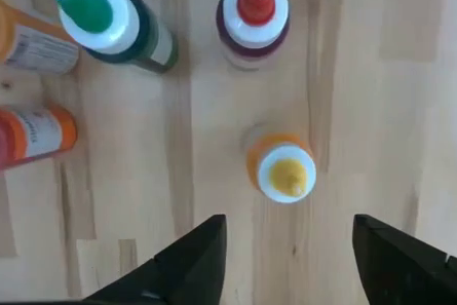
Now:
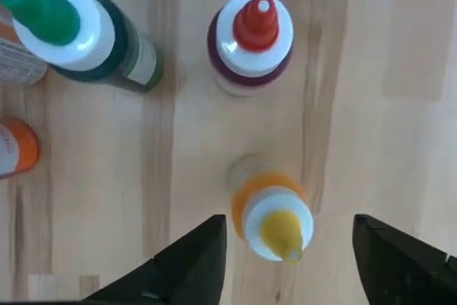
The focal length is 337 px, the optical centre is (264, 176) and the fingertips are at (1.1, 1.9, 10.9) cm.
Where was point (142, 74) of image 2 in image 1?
[161, 55]
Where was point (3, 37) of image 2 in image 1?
[44, 32]
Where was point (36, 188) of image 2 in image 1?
[76, 164]
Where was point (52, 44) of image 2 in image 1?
[91, 32]
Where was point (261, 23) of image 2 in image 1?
out of view
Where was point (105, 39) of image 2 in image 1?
[132, 25]
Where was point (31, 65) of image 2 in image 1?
[65, 55]
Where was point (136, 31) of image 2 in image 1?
[155, 17]
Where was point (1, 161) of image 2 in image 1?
[50, 140]
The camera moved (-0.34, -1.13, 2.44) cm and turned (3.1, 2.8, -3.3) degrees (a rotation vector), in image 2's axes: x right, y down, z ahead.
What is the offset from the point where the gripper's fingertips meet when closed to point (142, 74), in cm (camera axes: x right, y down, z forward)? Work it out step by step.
Same point in image 1: (161, 55)
Lens distortion: small
With the camera's turn undone = (161, 55) rotated by (-3.1, -2.8, 3.3) degrees = (151, 67)
Parallax in x = 151 - 142 = 9 px, too small to triangulate
Depth by eye ~ 16.3 cm
Right of the camera = (x - centre x) * depth / focal length = (142 - 264) * 16.3 / 337 = -5.9 cm
Down from the camera = (y - centre y) * depth / focal length = (74 - 176) * 16.3 / 337 = -4.9 cm
Offset = (right, down, depth) - fingertips = (-5.9, -4.9, 16.3) - (1.1, 1.9, 10.9) = (-7.0, -6.8, 5.4) cm
Would the fingertips close on that exact spot? no
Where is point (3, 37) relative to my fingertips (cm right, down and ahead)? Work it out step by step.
Same point in image 1: (44, 32)
Lens distortion: small
With the camera's turn undone = (44, 32) rotated by (-3.1, -2.8, 3.3) degrees = (33, 36)
Parallax in x = 33 - 3 = 30 px
Pixels from centre = 33 - 264 = -231 px
Depth = (focal length * move right - pixels from centre * move ahead) / parallax = (337 * (-0.34) - (-231) * 2.44) / 30 = (-114.58 - (-563.64)) / 30 = 449.06 / 30 = 15.0 cm
Right of the camera ~ -11.8 cm
Down from the camera ~ -6.3 cm
Offset = (right, down, depth) - fingertips = (-11.8, -6.3, 15.0) - (1.1, 1.9, 10.9) = (-12.9, -8.2, 4.1) cm
Would the fingertips close on that exact spot? no
